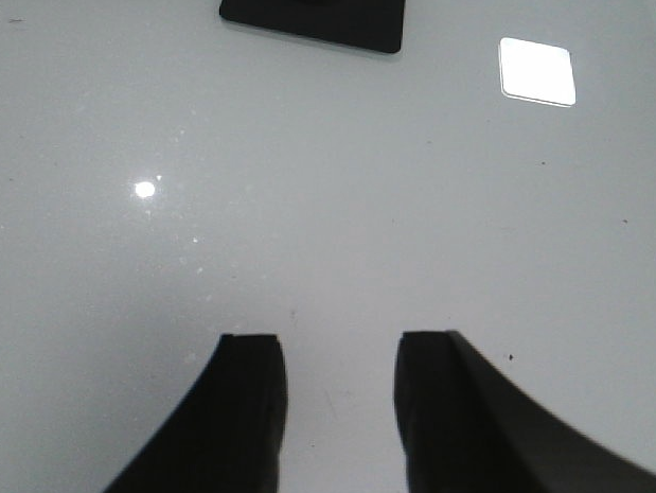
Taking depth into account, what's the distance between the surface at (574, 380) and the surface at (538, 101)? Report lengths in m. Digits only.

0.248

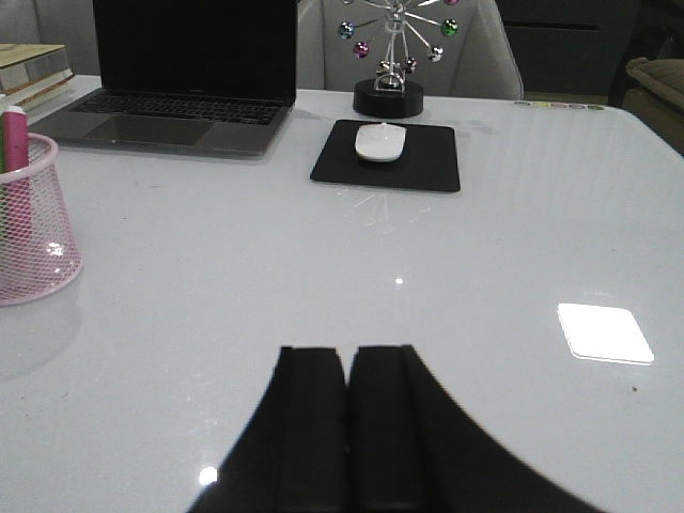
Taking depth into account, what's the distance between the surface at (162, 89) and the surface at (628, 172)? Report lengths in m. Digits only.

0.651

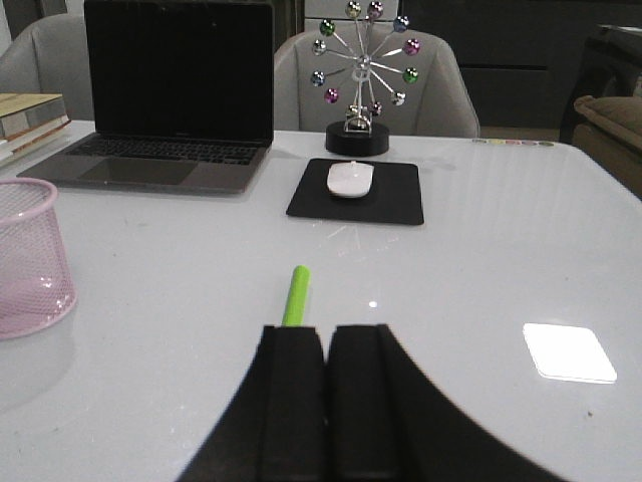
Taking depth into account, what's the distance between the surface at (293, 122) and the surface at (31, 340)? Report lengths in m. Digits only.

0.737

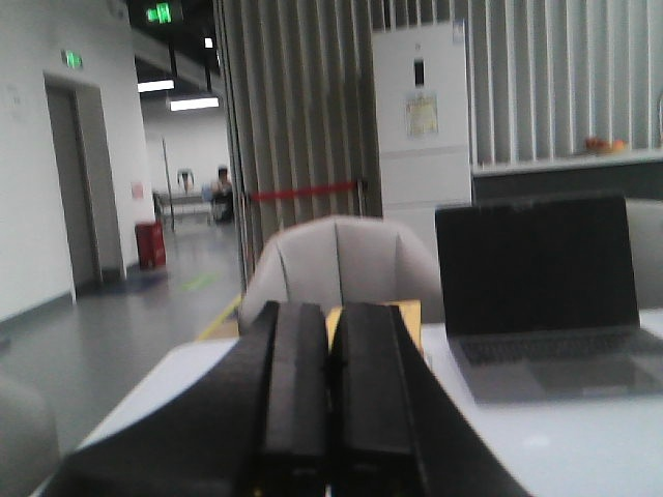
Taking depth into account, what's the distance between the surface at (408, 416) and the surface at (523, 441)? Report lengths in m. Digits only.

0.519

